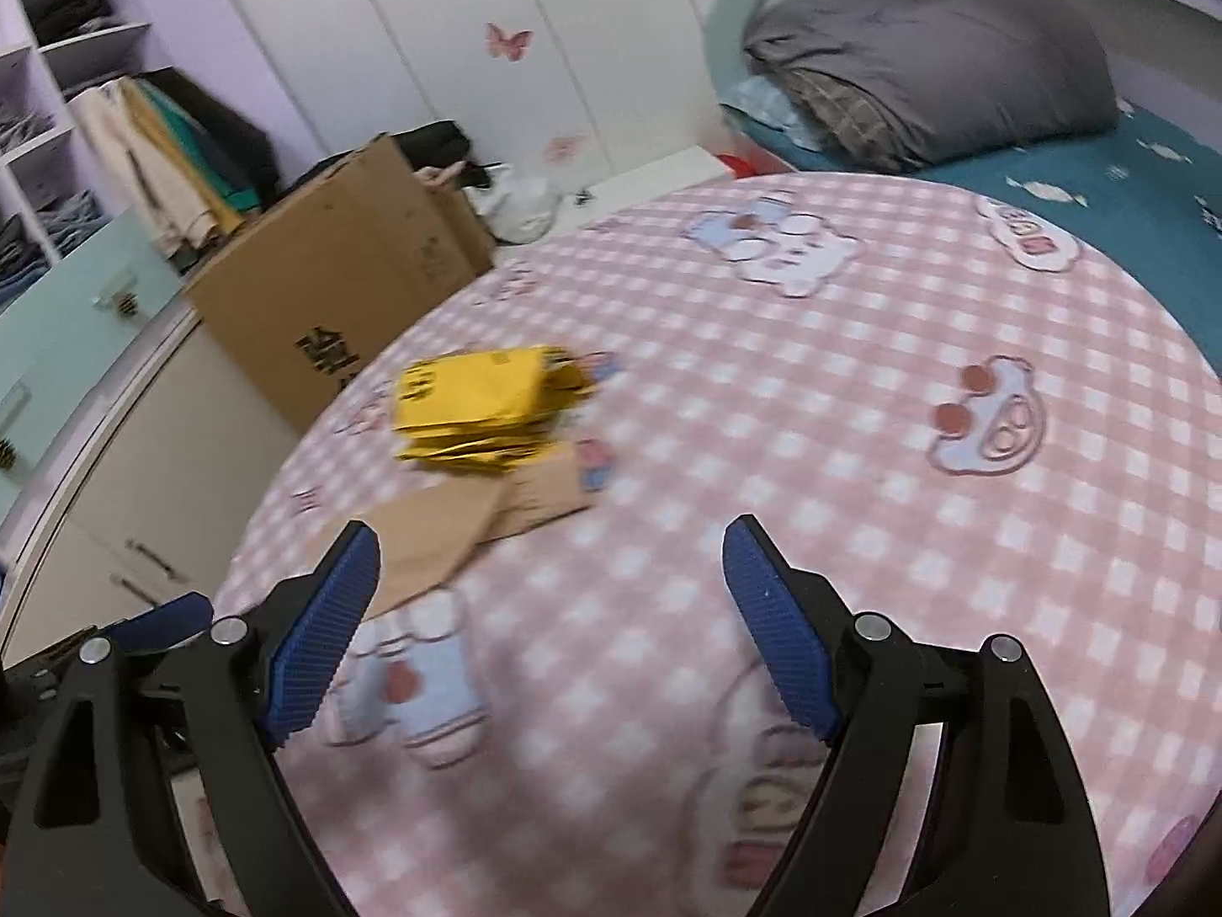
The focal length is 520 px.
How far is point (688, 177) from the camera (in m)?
1.19
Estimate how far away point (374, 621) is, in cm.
20.6
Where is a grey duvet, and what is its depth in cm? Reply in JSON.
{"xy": [927, 77], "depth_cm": 62.5}
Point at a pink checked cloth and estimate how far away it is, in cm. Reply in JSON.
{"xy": [844, 389], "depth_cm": 18.9}
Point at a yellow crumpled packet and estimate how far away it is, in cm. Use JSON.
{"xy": [486, 406], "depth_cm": 22.8}
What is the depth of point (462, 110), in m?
1.29
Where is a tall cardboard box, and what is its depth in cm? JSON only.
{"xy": [346, 271], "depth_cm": 82.9}
